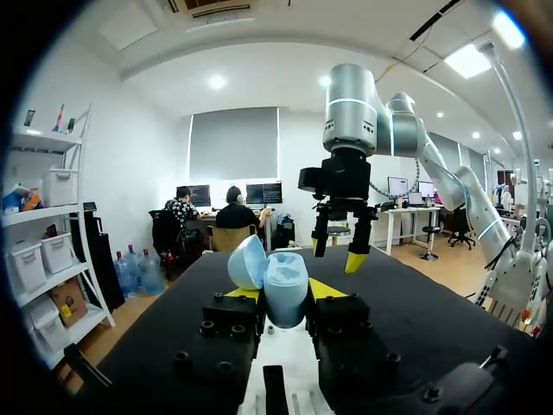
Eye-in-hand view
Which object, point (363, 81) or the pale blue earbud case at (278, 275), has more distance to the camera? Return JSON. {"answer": "point (363, 81)"}
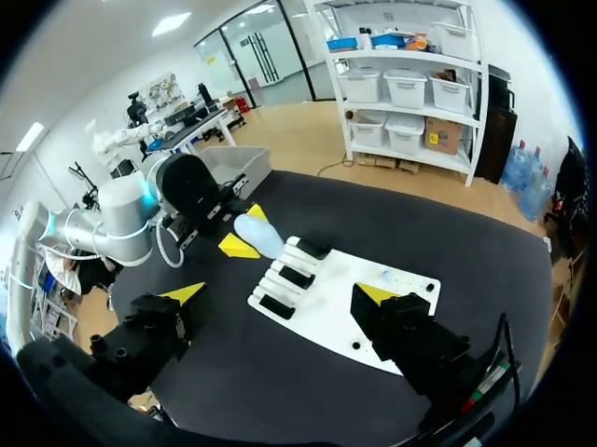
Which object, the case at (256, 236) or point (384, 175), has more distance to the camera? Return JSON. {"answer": "point (384, 175)"}
